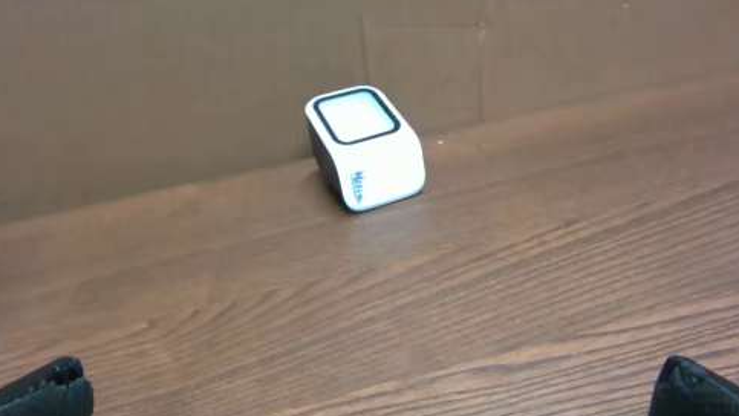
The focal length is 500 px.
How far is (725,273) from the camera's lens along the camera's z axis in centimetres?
36.2

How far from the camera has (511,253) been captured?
0.410m

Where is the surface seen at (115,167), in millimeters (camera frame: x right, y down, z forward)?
(-314, -50, 595)

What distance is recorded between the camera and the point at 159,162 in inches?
23.76

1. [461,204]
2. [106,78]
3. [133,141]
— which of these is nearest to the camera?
[461,204]

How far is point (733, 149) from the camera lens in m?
0.520

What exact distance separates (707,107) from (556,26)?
203mm

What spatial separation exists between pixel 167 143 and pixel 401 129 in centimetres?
29.4

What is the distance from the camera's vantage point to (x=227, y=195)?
561 millimetres

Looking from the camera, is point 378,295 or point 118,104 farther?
point 118,104

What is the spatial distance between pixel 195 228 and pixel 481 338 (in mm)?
314

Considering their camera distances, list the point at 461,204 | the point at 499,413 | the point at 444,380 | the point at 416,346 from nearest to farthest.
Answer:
the point at 499,413, the point at 444,380, the point at 416,346, the point at 461,204

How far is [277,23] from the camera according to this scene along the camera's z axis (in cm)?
55.8

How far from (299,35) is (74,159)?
1.017 ft

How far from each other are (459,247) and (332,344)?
0.145 meters

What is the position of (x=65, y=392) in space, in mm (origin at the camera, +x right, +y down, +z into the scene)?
(-54, 33, 84)

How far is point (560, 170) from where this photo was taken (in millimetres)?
521

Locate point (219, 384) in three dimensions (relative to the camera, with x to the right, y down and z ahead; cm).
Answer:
(-9.8, 11.6, 31.8)

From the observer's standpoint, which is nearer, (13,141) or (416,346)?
(416,346)

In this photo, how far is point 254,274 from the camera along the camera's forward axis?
1.385 ft

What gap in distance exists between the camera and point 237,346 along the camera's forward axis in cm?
34.8

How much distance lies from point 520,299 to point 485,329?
4.2cm

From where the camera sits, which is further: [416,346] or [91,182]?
[91,182]
